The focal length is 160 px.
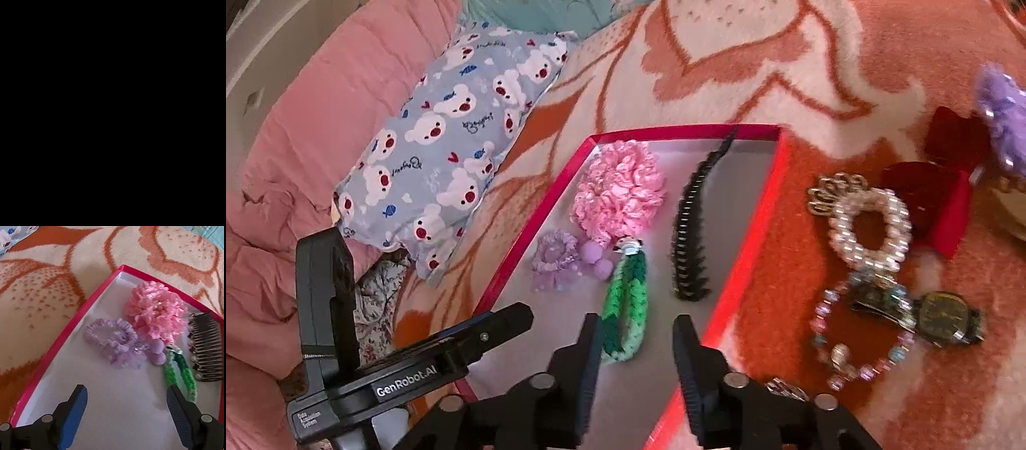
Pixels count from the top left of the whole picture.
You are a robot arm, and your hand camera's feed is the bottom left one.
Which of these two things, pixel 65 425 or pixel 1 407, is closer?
pixel 65 425

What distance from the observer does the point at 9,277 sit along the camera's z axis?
0.729ft

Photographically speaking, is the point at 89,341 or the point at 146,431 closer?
the point at 146,431

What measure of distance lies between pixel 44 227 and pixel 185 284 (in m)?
0.40

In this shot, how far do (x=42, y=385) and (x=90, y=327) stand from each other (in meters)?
0.09

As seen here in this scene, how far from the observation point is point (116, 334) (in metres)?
0.18

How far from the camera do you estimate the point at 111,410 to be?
146 millimetres

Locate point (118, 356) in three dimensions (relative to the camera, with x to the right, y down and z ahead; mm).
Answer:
(7, 20, 167)

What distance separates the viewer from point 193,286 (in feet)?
1.00

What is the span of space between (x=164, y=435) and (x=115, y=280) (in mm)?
232

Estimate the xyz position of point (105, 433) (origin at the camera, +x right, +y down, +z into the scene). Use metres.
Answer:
(-0.008, 0.092, 0.132)

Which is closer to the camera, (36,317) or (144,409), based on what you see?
(144,409)

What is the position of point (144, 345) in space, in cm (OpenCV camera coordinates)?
(3.6, 0.9, 17.2)

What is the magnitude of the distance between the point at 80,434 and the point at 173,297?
8.15 inches

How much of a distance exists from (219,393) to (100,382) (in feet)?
0.53

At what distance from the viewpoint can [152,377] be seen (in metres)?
0.17

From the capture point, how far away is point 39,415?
0.420 feet

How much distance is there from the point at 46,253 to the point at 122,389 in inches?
11.73

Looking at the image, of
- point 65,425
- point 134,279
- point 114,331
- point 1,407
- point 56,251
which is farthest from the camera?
point 56,251

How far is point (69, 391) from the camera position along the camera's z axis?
0.15 m

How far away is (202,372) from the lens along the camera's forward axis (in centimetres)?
18.1

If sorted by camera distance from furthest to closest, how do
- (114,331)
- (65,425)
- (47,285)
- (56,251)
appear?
(56,251) → (47,285) → (114,331) → (65,425)

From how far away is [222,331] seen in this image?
0.22m
